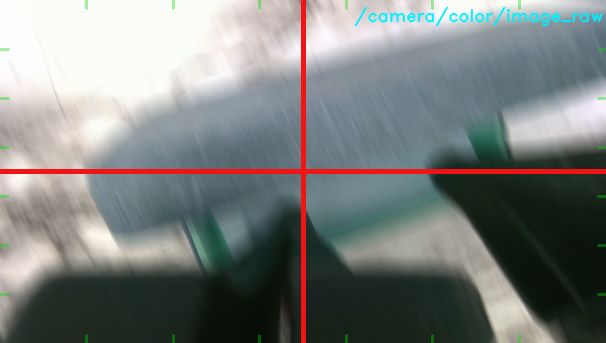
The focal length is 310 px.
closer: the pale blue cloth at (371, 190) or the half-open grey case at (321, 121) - The half-open grey case
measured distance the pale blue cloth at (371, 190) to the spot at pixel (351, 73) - 9 cm
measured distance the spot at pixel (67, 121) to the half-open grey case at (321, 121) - 12 cm
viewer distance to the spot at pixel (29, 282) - 14 cm
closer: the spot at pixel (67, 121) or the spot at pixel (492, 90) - The spot at pixel (492, 90)
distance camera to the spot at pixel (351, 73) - 9 cm
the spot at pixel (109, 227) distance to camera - 6 cm
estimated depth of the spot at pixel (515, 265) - 13 cm
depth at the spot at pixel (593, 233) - 10 cm
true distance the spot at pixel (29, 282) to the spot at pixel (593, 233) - 22 cm
